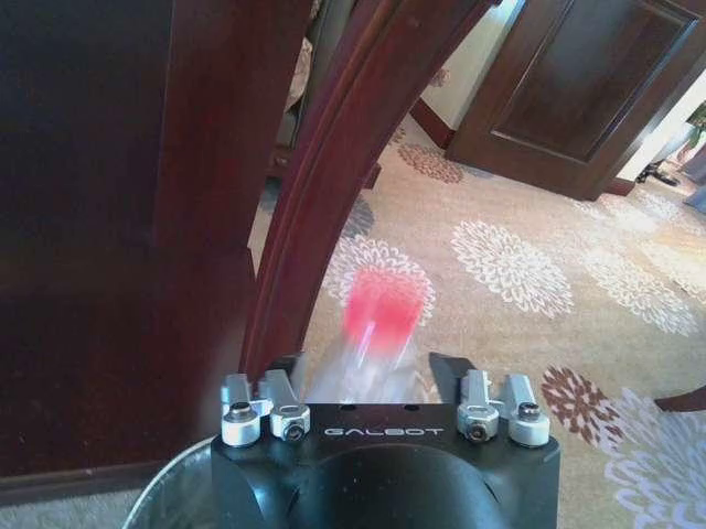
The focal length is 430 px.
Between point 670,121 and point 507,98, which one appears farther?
point 670,121

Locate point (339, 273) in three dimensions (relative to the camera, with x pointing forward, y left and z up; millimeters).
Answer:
(1061, 23, -15)

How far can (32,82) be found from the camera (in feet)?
1.918

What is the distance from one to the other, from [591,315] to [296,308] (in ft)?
3.873

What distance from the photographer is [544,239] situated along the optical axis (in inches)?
64.19

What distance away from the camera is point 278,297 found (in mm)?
484

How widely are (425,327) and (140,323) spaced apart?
2.025 ft

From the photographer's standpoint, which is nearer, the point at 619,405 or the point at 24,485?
the point at 24,485

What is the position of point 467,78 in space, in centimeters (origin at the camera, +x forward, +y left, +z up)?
(183.6, -50.7, 80.9)

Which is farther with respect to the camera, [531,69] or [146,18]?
[531,69]

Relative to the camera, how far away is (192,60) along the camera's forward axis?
0.616m

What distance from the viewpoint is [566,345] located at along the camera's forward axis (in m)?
1.177

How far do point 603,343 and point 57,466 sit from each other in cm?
131.7

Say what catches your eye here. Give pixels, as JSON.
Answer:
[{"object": "bottle", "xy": [380, 321]}]

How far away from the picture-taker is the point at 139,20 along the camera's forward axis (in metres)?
0.568

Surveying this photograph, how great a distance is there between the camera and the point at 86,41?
57.0cm

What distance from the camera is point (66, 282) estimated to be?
68.5cm

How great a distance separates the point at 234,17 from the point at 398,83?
0.395m
